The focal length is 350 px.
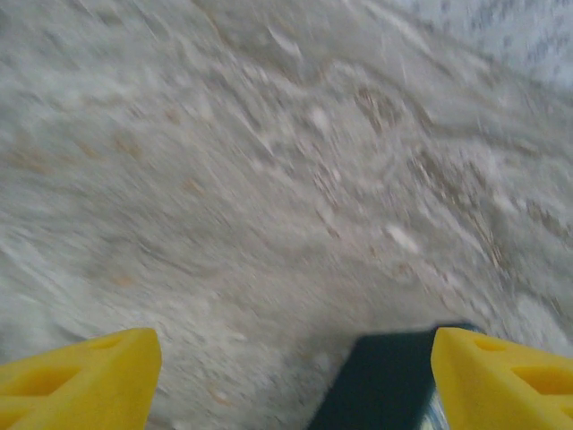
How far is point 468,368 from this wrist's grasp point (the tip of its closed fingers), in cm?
4.1

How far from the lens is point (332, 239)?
238mm

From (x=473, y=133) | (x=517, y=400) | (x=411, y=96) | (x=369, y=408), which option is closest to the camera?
(x=517, y=400)

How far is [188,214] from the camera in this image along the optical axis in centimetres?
19.7

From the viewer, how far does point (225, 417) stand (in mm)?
172

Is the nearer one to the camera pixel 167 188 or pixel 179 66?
pixel 167 188

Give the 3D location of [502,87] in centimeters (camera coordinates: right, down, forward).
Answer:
(26.6, -16.1, 43.6)

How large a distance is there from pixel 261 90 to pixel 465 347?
220mm

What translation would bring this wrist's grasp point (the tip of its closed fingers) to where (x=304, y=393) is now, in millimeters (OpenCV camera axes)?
(6, 64, 102)

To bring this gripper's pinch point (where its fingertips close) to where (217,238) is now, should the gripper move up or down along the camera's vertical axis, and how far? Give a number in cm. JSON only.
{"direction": "up", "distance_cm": 2.2}

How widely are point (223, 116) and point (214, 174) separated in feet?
0.142

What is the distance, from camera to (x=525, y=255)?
0.339 meters

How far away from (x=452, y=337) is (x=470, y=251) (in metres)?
0.248

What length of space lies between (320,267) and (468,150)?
22.7 cm

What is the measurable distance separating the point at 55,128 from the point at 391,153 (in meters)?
0.237

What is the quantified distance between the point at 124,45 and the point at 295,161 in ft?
0.421

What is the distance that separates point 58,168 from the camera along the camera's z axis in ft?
0.571

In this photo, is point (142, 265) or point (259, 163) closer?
point (142, 265)

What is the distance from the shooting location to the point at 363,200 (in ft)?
0.863

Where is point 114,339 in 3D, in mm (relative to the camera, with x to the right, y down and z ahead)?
(-42, 29, 82)

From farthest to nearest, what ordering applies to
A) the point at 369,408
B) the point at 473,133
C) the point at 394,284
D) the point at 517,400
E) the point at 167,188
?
the point at 473,133 > the point at 394,284 > the point at 167,188 > the point at 369,408 > the point at 517,400

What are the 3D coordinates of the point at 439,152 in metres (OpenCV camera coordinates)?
(0.139, -0.059, 0.327)

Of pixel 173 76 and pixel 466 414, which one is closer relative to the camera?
pixel 466 414

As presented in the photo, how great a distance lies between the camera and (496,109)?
1.340 ft

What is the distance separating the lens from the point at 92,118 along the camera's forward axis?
0.623 feet

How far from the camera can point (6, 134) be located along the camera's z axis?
16.8cm

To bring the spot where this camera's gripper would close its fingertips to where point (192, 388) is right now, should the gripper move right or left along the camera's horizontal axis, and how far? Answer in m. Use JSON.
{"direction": "left", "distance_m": 0.049}
